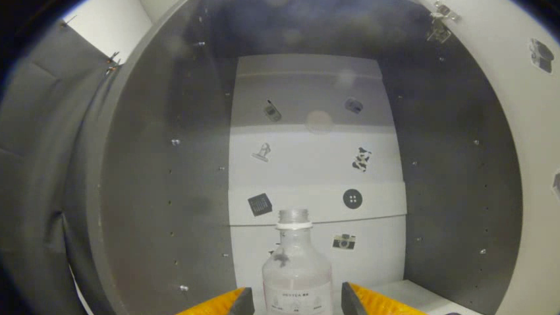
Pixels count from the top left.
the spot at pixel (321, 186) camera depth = 19.3 centimetres
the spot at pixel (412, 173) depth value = 18.0 centimetres
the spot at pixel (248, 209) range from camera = 18.5 centimetres
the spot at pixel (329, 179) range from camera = 19.6 centimetres
